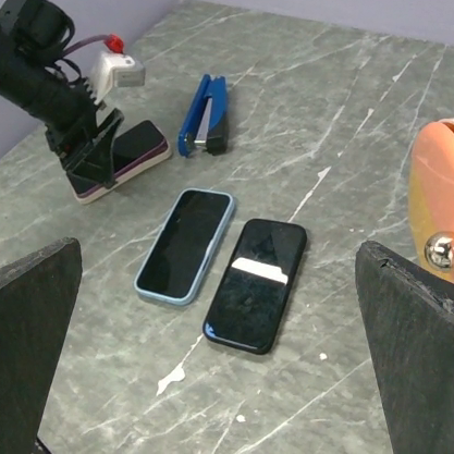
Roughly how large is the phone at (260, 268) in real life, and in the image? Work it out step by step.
Physical size ≈ 15.0 cm
Endpoints: (234, 347), (277, 221)
Size in the image = √((277 - 234)² + (347 - 221)²) = 133 px
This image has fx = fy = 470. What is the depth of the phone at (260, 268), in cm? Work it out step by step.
Depth = focal length · physical size / size in the image = 470 · 15.0 / 133 = 53.0 cm
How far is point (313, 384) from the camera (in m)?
0.434
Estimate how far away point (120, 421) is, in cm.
45.8
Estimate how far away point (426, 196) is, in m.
0.318
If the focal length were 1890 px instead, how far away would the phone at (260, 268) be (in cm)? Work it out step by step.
Depth = focal length · physical size / size in the image = 1890 · 15.0 / 133 = 213.2 cm
